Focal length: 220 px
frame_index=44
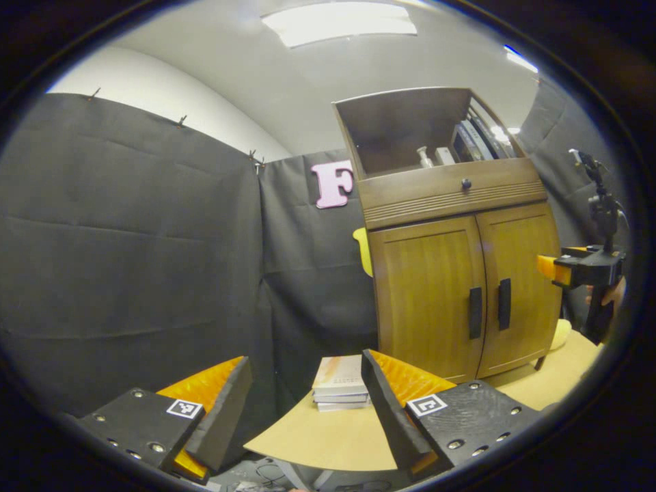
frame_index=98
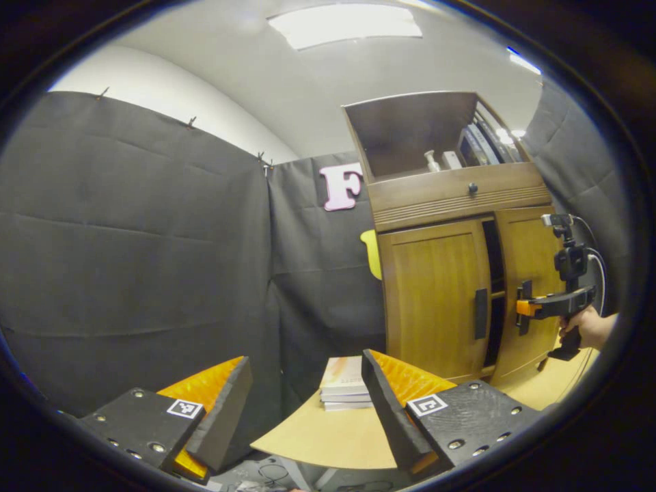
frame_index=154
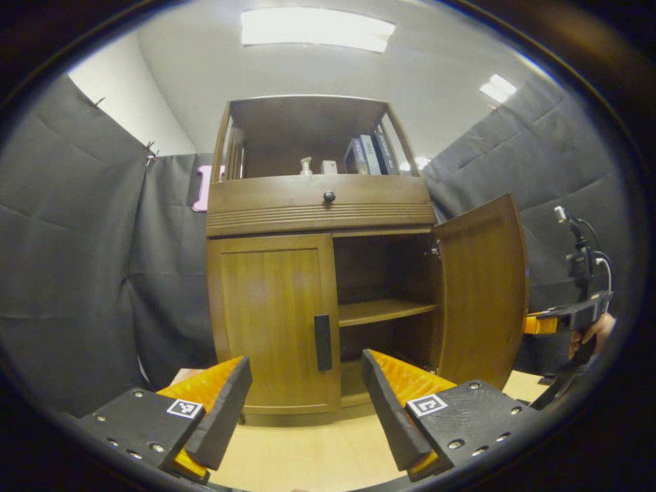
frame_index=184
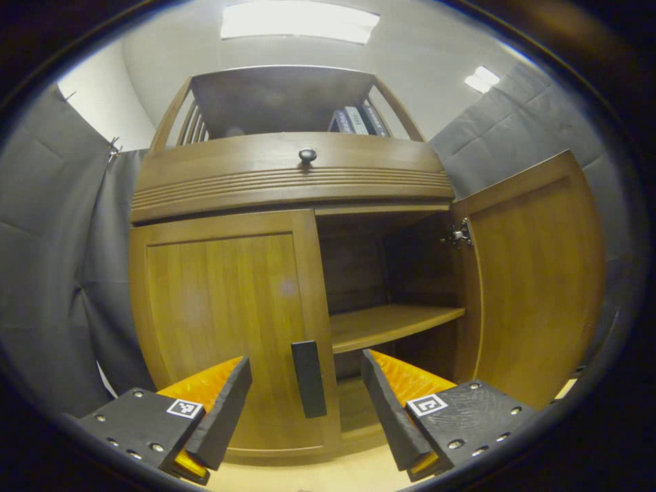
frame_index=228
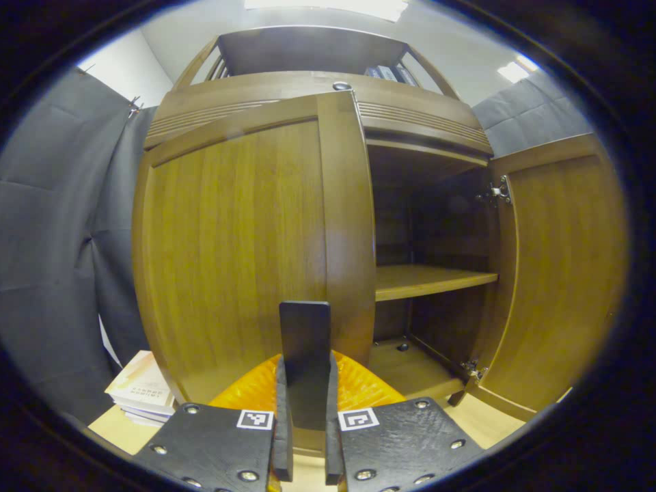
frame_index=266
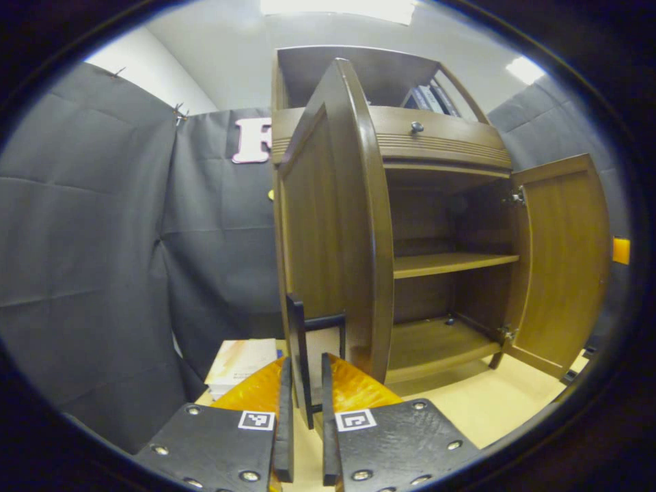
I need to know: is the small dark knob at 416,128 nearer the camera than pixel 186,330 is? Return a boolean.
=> True
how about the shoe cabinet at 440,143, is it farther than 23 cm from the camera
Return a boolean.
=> True
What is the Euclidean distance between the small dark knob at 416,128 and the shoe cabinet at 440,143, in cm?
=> 6.9 cm
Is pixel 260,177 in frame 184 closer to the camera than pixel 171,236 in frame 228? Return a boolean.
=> False
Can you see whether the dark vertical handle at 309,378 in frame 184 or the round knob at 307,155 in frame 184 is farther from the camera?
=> The round knob
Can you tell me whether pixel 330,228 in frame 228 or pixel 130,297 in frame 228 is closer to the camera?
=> Pixel 330,228 in frame 228
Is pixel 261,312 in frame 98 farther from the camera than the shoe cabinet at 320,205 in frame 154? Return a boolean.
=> True
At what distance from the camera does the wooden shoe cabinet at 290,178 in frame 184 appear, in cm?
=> 31.6 cm
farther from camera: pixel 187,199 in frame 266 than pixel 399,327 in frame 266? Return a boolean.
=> True
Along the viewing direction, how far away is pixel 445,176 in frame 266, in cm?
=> 45.2 cm
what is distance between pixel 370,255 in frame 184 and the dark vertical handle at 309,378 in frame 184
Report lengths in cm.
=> 48.3 cm
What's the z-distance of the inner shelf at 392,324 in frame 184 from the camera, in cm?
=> 36.9 cm
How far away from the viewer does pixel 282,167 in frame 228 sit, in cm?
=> 17.5 cm
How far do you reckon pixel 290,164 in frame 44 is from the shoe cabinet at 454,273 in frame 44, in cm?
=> 130.6 cm
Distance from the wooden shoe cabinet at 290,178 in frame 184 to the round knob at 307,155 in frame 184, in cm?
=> 5.2 cm
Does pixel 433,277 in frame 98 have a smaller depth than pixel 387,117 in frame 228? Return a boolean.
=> False
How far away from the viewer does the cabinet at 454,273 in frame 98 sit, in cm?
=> 50.8 cm
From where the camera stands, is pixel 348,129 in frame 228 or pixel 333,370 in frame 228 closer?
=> Pixel 333,370 in frame 228
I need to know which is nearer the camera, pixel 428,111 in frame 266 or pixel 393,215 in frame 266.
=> Pixel 428,111 in frame 266
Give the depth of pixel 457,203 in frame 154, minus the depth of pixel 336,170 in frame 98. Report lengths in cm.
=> -20.6 cm
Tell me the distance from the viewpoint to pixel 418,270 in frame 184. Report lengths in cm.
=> 51.7 cm
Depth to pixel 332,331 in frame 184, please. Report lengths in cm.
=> 38.3 cm
